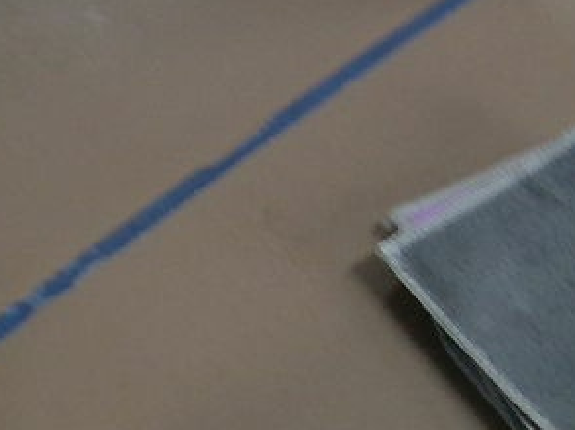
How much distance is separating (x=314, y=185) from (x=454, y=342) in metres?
0.094

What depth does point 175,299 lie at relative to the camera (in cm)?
37.0

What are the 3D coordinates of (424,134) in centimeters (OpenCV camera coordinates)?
(6.2, -3.6, 42.7)

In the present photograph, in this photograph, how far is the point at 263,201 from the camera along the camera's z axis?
400 millimetres

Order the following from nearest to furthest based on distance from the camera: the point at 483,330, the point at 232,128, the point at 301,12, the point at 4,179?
the point at 483,330
the point at 4,179
the point at 232,128
the point at 301,12

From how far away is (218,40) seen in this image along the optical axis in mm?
448

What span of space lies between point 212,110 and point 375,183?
82 millimetres

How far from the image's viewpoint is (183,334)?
0.362m

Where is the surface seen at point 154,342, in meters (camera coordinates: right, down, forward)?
(-0.053, 0.051, 0.359)

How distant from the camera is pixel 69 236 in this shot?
0.382m

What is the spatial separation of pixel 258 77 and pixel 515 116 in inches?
4.72

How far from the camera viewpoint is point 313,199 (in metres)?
0.403

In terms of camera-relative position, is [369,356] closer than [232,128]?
Yes

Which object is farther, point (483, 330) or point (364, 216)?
point (364, 216)

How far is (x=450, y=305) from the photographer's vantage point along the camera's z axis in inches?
14.42

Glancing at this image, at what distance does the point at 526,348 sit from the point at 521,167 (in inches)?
3.36

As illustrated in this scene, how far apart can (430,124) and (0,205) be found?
0.198m

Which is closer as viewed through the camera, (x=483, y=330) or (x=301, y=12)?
(x=483, y=330)

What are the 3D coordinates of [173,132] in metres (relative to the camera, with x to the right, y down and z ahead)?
(-0.052, -0.038, 0.416)

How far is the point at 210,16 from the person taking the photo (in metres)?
0.456

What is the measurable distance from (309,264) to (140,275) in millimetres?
71

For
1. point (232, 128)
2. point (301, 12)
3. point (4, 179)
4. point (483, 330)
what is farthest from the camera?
point (301, 12)

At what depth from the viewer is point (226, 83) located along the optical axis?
43.4cm
